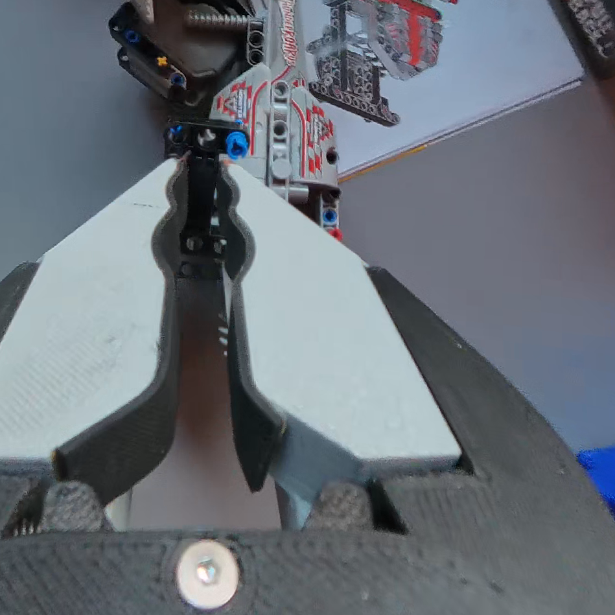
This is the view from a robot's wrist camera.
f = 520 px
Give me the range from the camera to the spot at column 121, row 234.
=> 9.7 cm
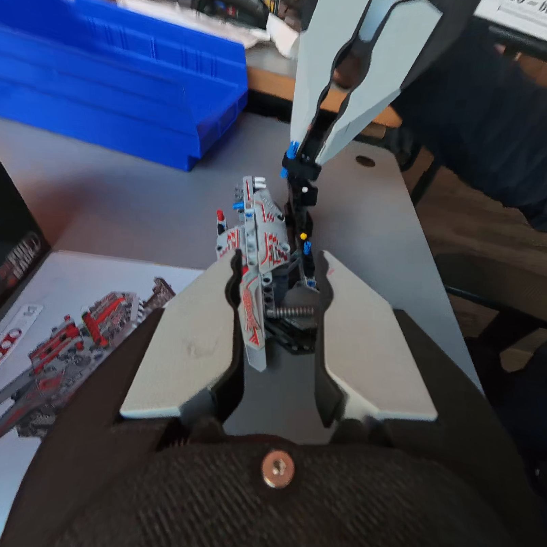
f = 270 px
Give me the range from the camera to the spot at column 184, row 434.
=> 6.5 cm
